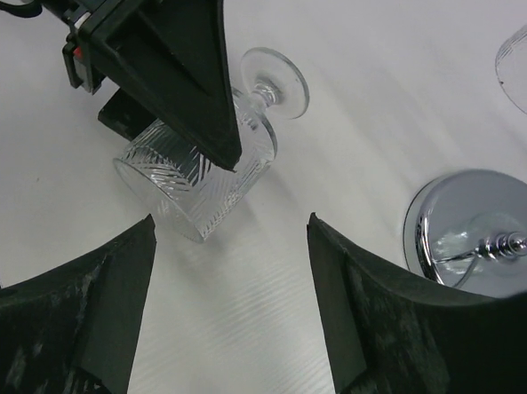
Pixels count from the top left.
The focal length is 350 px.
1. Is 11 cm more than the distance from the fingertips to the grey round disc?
Nope.
